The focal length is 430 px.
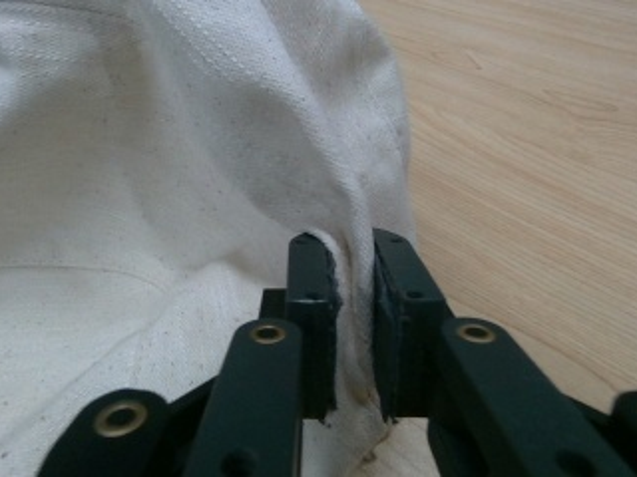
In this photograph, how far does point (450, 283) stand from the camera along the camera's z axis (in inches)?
6.53

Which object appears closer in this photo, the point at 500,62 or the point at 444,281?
the point at 444,281

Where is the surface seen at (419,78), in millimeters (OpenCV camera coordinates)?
(58, -93, 251)

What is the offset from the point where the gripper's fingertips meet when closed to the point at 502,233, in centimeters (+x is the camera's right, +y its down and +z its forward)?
(6.9, -0.8, 6.6)

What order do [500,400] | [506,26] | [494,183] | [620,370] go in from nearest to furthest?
[500,400]
[620,370]
[494,183]
[506,26]

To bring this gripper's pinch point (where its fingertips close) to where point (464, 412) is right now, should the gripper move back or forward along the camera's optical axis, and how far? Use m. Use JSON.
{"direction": "back", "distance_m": 0.052}

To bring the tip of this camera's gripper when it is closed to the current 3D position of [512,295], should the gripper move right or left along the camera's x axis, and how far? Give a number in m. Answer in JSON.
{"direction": "right", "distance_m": 0.066}

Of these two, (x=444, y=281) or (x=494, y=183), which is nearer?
(x=444, y=281)

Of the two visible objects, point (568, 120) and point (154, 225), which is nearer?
point (154, 225)

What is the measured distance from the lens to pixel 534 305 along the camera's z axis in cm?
15.8

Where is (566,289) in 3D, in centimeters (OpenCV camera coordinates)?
(9.1, 1.9, 16.1)

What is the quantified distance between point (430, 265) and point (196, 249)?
0.090 m

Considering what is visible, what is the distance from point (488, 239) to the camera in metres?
0.178

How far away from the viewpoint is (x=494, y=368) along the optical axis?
62 millimetres

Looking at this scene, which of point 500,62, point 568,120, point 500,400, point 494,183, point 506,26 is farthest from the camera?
point 506,26

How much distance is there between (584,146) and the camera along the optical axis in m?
0.209

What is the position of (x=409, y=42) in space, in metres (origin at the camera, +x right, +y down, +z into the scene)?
(0.058, -0.125, 0.277)

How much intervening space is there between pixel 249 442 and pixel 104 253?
5.50 inches

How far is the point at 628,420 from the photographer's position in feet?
0.183

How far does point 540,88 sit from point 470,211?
0.105m

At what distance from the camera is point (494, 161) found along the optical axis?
8.09 inches

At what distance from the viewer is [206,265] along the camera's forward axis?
0.159 m

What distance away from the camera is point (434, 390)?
0.075m

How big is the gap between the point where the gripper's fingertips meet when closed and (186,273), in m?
0.076

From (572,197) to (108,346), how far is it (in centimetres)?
19.5

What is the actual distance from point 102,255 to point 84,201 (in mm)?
22

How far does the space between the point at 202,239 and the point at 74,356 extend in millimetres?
58
